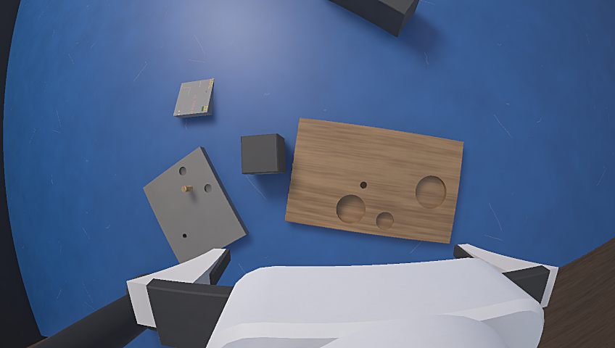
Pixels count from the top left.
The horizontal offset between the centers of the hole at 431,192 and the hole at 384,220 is 6.5 cm.
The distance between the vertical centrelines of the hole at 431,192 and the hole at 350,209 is 9.8 cm.
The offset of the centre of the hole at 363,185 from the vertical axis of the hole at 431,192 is 8.2 cm.
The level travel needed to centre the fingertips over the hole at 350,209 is 0.6 cm.
